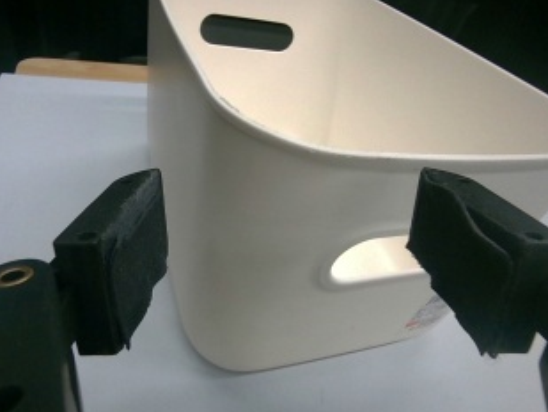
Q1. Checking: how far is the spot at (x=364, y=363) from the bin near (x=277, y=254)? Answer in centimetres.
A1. 13.1 cm.

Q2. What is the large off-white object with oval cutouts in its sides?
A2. A plastic storage bin

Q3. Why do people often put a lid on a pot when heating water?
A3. The lid traps heat, so the water boils sooner.

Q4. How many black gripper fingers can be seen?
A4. Two

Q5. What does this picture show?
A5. A robot gripper's two dark, padded fingers are in front of a plastic storage container standing on a pale tabletop.

